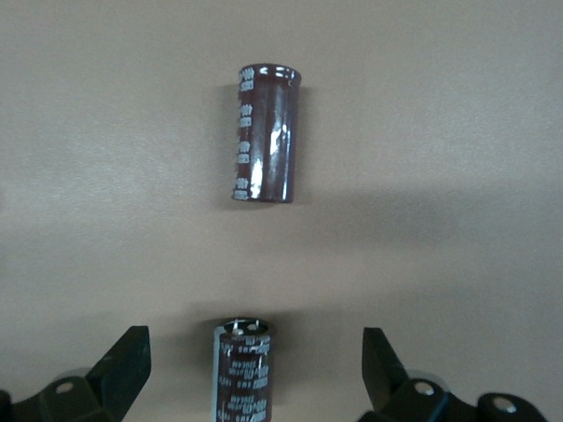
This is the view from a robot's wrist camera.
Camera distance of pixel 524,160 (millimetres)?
196 mm, roughly.

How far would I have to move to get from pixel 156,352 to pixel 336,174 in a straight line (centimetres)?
Straight line: 13.4 cm.

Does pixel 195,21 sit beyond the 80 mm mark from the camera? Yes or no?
Yes.

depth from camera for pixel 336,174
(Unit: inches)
Maybe 7.5 in.

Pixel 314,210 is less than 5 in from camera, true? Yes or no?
No.

